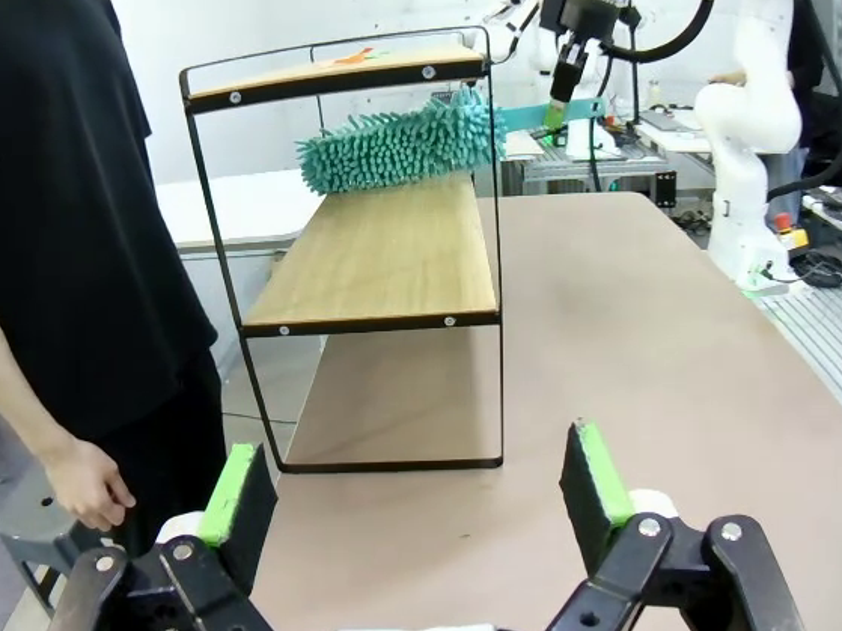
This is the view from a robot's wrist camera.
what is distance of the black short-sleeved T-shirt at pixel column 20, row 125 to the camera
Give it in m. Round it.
0.44 m

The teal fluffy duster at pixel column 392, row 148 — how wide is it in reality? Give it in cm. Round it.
9 cm

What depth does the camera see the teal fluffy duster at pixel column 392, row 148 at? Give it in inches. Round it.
27 in

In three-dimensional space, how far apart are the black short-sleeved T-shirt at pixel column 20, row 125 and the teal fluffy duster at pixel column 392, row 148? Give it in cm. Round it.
45 cm

